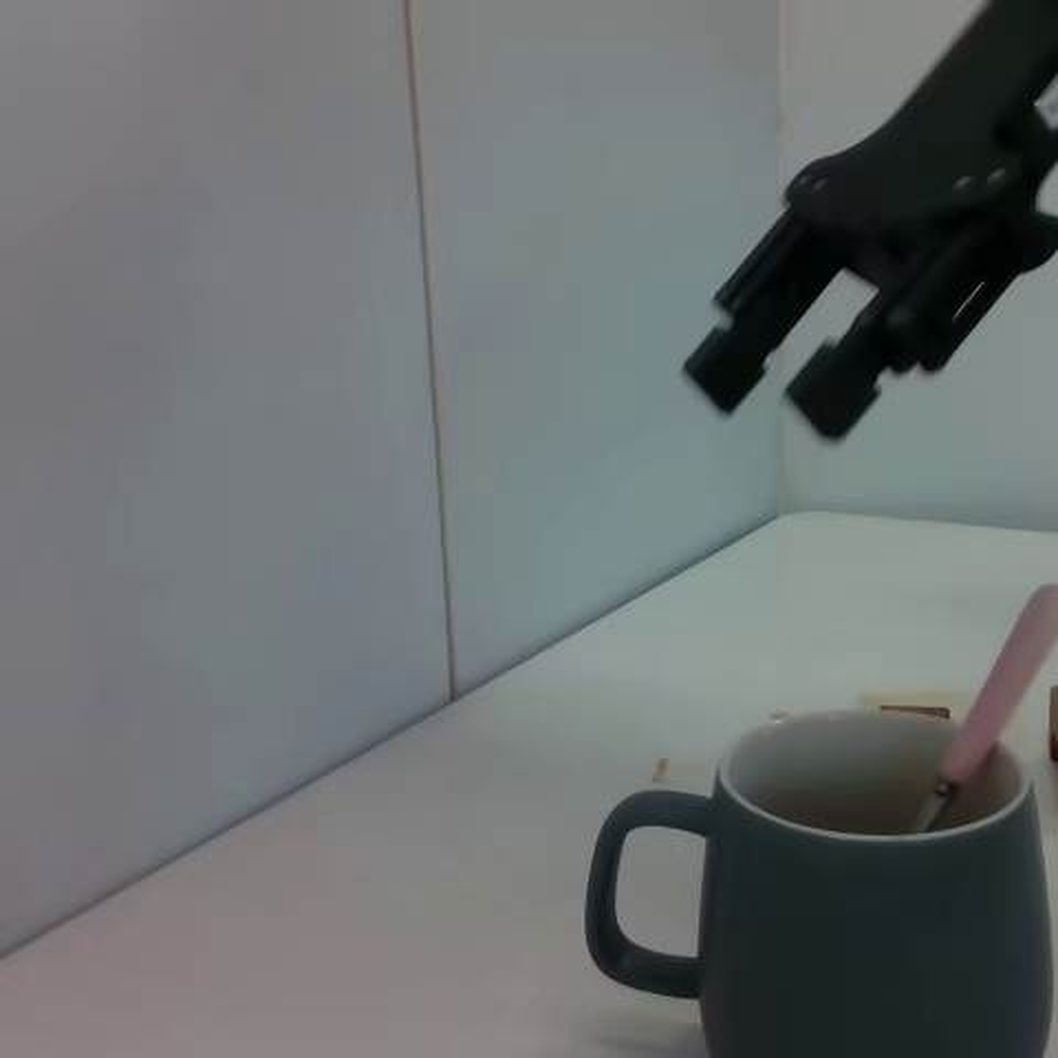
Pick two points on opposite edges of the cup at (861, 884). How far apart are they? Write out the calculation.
Real size ≈ 12.2 cm
Opposite edges: (589, 884), (1043, 884)
Size in pixels = 1043 - 589 = 454 px
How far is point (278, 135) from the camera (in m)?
0.513
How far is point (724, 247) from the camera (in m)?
0.871
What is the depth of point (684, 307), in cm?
82.7
